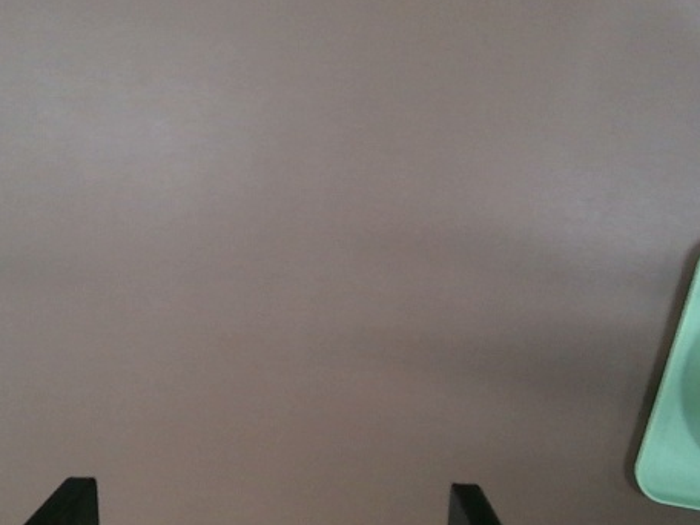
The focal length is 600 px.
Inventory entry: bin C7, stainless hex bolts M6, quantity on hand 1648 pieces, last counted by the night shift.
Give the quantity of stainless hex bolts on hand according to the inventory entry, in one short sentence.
There are 1648 pieces of stainless hex bolts on hand.

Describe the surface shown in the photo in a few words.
A plain, smooth, greyish-brown surface

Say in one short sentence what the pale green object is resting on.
The pale green object is resting on a smooth greyish-brown surface.

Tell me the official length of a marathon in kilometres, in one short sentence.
A marathon is officially 42.195 kilometres long.

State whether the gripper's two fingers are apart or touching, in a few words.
Apart

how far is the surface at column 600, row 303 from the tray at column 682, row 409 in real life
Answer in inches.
5.1 inches

